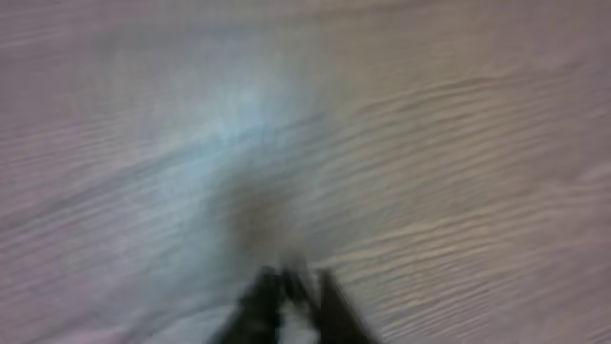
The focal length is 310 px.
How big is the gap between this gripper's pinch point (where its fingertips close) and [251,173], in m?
0.17

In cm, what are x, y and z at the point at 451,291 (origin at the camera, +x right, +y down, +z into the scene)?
(13.9, 11.4, 28.9)

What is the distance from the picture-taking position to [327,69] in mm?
272

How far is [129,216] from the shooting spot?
0.24 m

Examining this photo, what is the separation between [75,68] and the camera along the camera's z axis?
235mm

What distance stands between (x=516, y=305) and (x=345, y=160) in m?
0.23

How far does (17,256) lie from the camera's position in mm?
226

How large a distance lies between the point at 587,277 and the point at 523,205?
0.352 ft

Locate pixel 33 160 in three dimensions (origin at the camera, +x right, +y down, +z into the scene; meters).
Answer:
(-0.201, -0.008, 0.229)

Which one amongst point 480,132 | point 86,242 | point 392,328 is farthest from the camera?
point 480,132

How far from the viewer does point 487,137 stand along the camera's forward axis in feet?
0.98

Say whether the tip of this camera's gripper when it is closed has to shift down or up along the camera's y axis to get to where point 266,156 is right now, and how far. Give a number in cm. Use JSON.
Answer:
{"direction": "up", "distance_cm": 4.7}

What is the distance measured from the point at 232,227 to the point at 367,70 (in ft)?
0.59

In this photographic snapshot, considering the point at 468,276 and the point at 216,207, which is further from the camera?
the point at 468,276

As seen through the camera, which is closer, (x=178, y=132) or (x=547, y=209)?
(x=178, y=132)

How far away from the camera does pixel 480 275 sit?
0.969ft

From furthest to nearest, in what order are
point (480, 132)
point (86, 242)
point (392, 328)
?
point (480, 132)
point (392, 328)
point (86, 242)

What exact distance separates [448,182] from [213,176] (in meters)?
0.21

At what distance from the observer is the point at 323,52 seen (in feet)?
0.89

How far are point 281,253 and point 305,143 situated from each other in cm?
9.5

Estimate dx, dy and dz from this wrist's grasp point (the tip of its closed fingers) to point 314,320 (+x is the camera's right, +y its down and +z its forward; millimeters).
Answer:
(10, 94, 170)

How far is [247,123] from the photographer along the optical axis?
25.8 cm

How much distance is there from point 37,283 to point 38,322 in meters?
0.03

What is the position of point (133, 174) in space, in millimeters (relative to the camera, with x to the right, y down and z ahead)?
(-133, 3, 241)

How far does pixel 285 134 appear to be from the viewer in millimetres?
264

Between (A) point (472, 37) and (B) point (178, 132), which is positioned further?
(A) point (472, 37)

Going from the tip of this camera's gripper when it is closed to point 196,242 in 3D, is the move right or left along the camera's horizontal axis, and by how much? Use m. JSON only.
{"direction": "left", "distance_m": 0.085}
